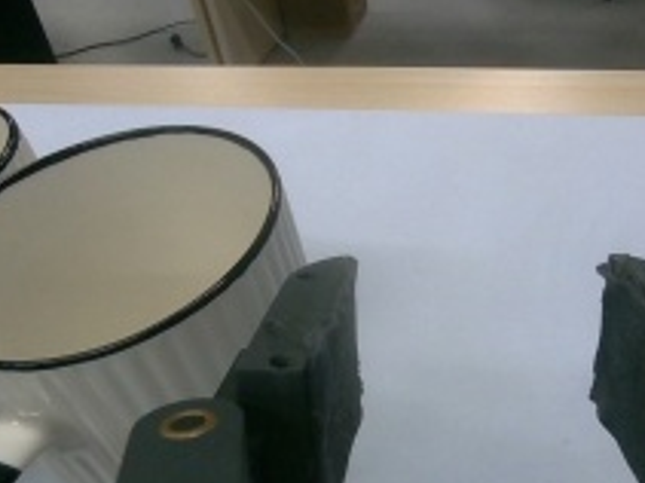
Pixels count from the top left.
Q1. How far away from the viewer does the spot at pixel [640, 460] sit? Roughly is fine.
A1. approx. 8cm

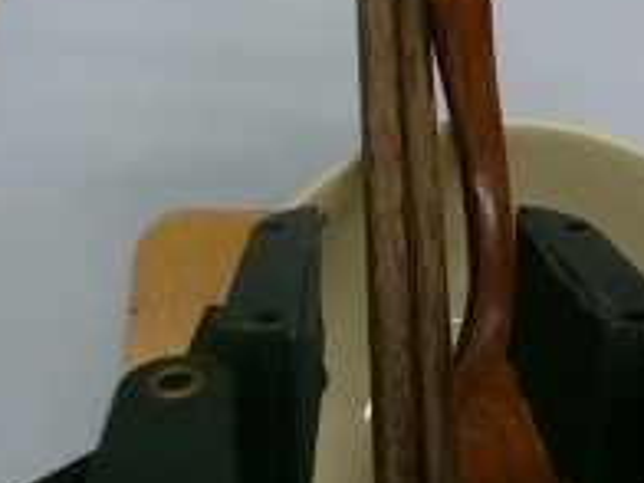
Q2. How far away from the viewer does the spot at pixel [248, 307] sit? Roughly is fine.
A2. approx. 8cm

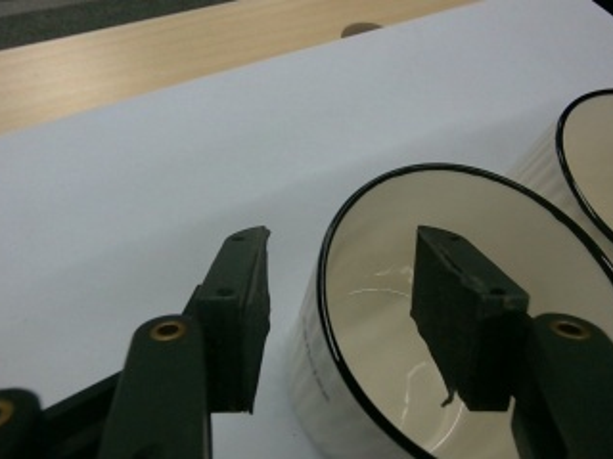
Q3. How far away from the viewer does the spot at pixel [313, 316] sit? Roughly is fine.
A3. approx. 10cm

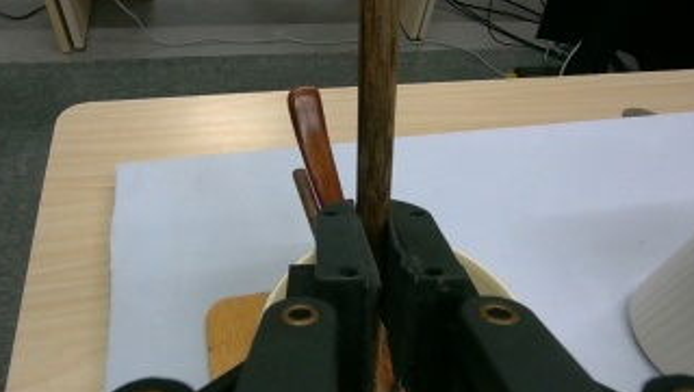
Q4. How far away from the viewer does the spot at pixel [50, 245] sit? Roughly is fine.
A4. approx. 30cm

